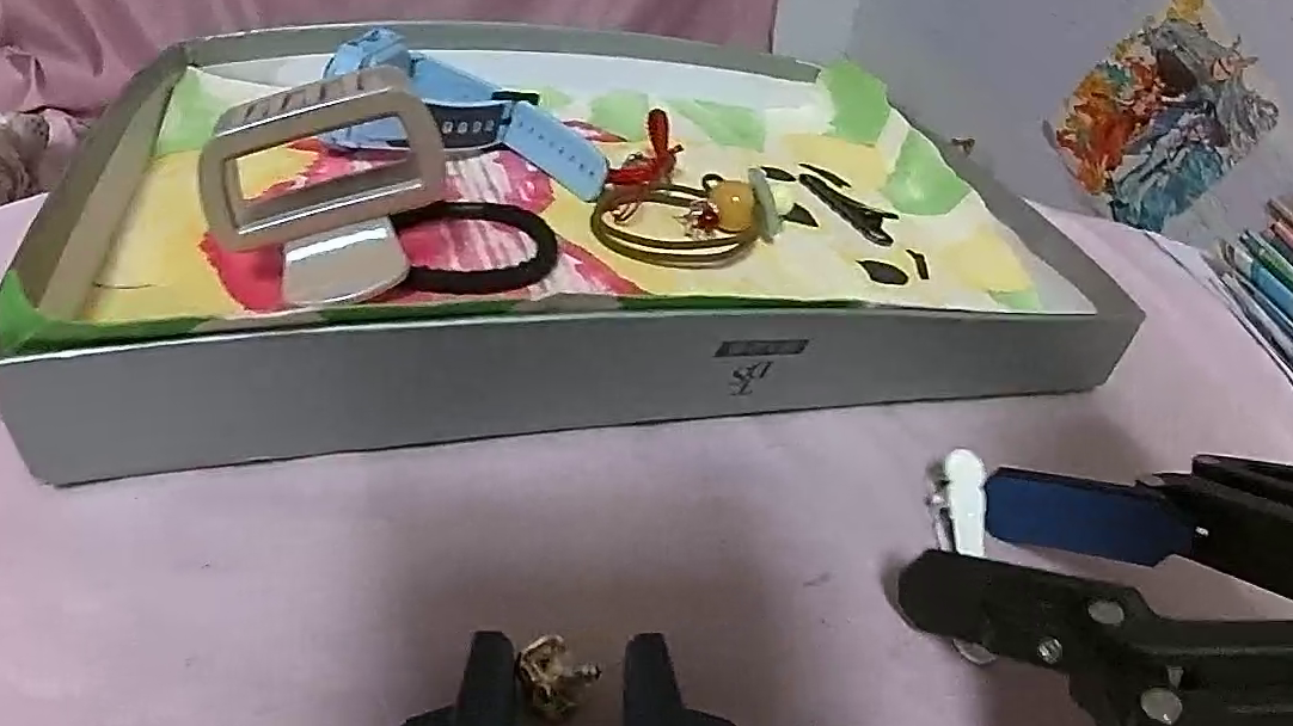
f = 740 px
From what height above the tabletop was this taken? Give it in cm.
11.9
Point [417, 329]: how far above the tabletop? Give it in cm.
3.6
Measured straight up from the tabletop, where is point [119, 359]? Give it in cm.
3.6
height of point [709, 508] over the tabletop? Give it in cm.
0.0
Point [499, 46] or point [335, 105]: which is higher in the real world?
point [335, 105]
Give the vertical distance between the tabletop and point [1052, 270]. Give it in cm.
2.0
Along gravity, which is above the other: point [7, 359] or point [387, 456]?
point [7, 359]
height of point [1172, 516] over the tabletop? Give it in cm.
3.7
